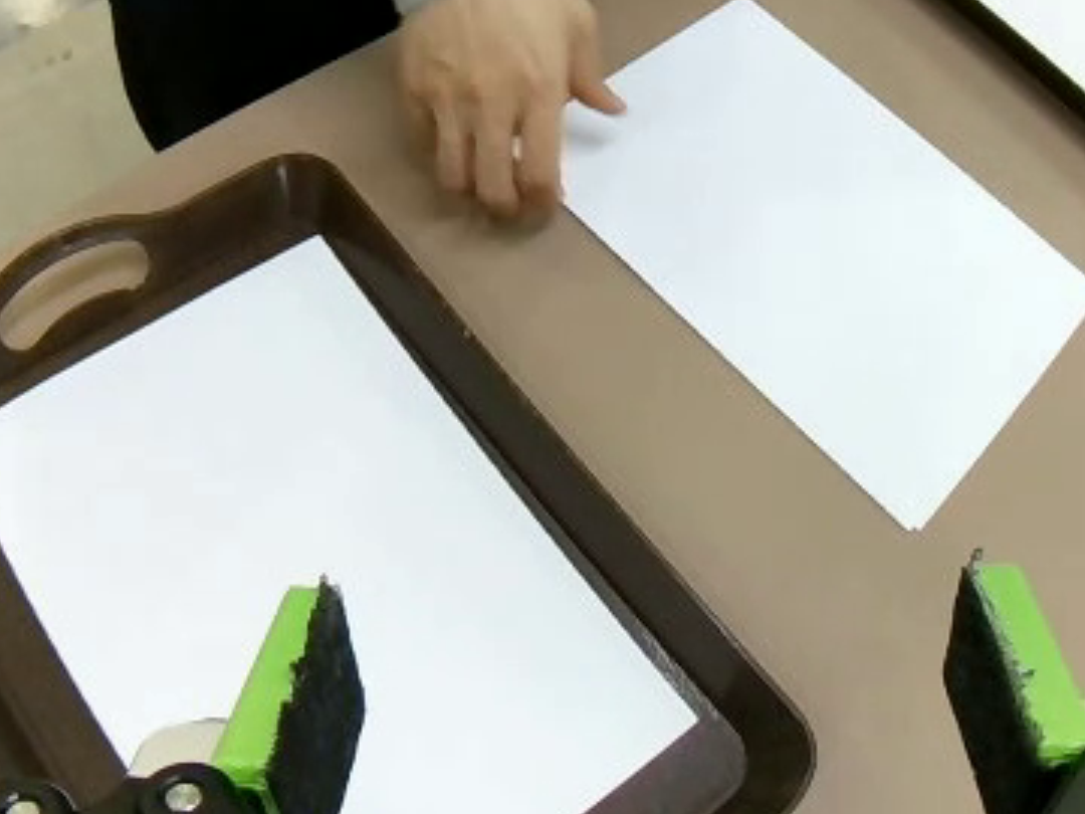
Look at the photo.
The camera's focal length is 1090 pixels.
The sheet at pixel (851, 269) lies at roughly 23 in from the camera.
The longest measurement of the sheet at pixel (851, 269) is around 12 in.
